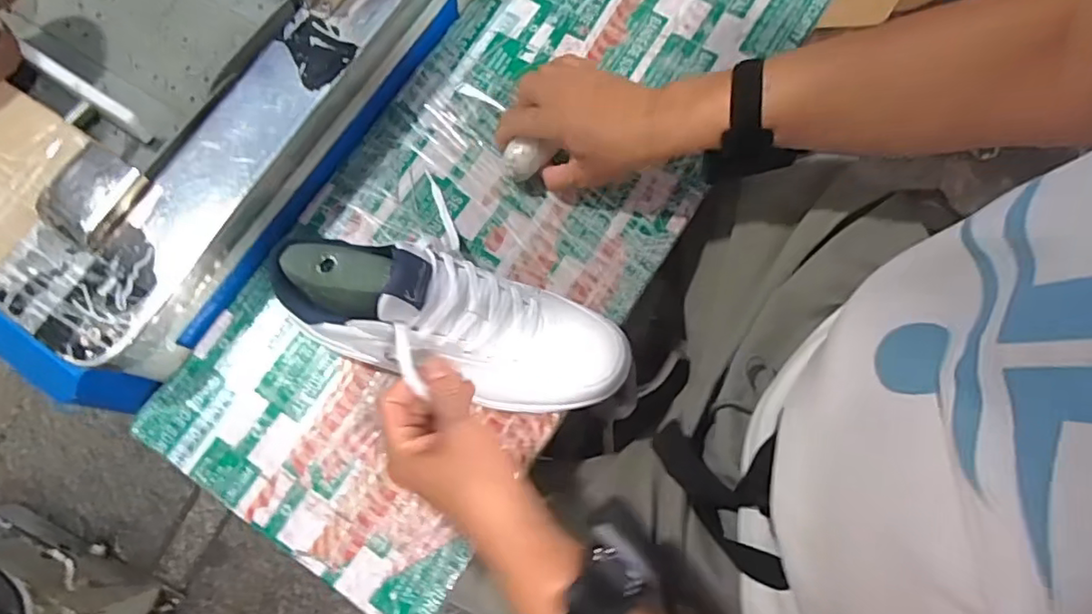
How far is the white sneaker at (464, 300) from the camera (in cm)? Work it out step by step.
Edge pixels: (271, 264), (630, 368)
Actual size across the line of sight ≈ 29.7 cm
Size in pixels = sqrt((630 - 271)^2 + (368 - 264)^2) = 374 px
Focal length ≈ 590 px
Depth = focal length * actual size / size in pixels = 590 * 29.7 / 374 = 46.9 cm
